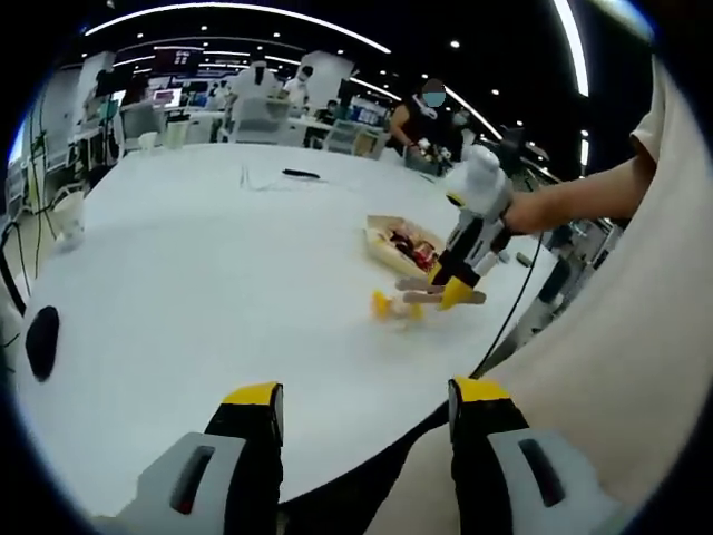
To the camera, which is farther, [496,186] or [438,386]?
[438,386]

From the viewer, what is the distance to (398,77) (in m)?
4.236

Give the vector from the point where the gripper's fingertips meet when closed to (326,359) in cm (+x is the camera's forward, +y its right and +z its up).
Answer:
(11.8, -3.5, -4.3)

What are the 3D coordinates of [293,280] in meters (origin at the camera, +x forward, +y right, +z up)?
(0.321, -0.095, -0.010)

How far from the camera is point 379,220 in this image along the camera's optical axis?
517 millimetres

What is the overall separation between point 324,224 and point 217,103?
4712mm

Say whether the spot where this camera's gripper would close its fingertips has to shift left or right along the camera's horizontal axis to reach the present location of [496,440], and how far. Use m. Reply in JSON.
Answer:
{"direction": "right", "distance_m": 0.046}

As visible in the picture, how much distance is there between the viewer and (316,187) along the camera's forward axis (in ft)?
2.092

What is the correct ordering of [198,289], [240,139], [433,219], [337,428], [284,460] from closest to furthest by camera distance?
1. [284,460]
2. [337,428]
3. [198,289]
4. [433,219]
5. [240,139]

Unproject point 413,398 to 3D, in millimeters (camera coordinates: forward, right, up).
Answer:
(234, 58, -140)

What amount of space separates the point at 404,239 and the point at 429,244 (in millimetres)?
73

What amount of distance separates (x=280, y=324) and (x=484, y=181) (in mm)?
279

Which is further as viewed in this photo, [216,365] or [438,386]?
[438,386]

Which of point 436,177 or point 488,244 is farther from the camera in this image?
point 436,177

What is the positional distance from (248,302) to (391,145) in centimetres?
177.7

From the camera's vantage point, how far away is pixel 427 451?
18.1 centimetres

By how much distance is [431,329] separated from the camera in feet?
1.097

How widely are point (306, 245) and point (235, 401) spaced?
333mm

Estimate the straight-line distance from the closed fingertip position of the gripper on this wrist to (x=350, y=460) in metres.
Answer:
0.122

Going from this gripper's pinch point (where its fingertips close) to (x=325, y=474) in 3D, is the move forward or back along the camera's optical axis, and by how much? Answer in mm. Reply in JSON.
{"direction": "forward", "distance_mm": 21}

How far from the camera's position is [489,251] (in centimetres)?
24.5

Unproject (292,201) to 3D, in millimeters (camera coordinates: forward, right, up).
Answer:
(519, -161, 167)

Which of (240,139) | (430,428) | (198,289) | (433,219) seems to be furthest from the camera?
(240,139)

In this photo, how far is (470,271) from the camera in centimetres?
26.1

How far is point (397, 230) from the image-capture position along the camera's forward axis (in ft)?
1.630

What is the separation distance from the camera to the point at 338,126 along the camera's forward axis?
2.585 metres

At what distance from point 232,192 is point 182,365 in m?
0.424
